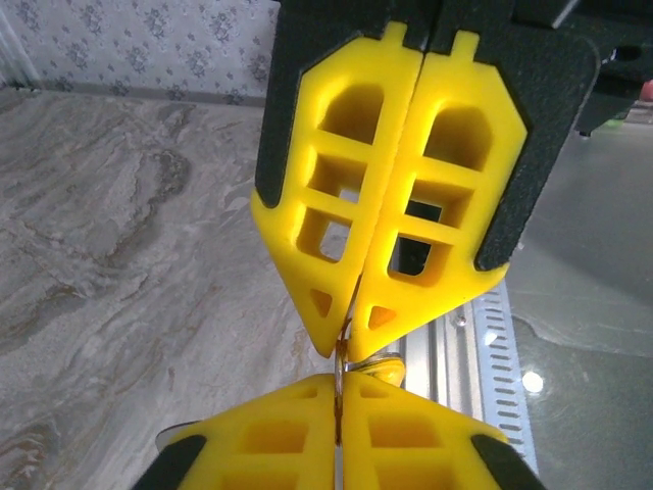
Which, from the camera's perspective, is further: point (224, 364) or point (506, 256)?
point (224, 364)

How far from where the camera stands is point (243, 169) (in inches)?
22.43

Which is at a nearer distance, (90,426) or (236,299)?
(90,426)

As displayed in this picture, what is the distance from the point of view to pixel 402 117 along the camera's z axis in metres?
0.068

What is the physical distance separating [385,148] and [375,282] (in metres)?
0.026

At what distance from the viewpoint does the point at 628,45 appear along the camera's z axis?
0.084 m

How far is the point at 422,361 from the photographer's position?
38.5 centimetres

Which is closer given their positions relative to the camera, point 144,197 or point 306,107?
point 306,107

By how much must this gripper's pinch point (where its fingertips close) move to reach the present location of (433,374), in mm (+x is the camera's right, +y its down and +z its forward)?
(95, 86, 284)

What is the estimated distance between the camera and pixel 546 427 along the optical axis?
34.7 centimetres

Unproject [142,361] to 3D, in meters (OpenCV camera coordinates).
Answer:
(-0.181, 0.111, 0.381)

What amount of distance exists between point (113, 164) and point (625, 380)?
0.672 meters

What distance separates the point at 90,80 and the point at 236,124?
0.365 m

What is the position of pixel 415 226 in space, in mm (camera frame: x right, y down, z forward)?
(16, -4, 74)

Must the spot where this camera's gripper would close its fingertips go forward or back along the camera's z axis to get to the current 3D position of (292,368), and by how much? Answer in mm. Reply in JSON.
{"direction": "forward", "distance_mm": 286}

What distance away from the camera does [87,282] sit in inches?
17.34

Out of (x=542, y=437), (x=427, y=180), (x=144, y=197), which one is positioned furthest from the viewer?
(x=144, y=197)

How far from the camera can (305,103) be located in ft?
0.235

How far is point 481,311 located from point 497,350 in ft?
0.147

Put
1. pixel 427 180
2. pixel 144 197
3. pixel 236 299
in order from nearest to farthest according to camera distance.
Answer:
pixel 427 180 → pixel 236 299 → pixel 144 197

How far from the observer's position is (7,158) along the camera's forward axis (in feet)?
1.906

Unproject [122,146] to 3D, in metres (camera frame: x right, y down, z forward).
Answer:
(-0.316, -0.151, 0.603)

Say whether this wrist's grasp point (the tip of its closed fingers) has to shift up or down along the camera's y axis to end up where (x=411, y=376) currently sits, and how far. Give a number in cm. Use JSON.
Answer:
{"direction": "down", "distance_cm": 8.7}

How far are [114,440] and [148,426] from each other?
0.091 feet

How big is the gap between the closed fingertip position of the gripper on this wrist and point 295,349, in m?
0.309

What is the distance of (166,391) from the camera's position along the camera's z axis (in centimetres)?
36.3

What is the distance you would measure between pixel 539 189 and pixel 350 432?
51 millimetres
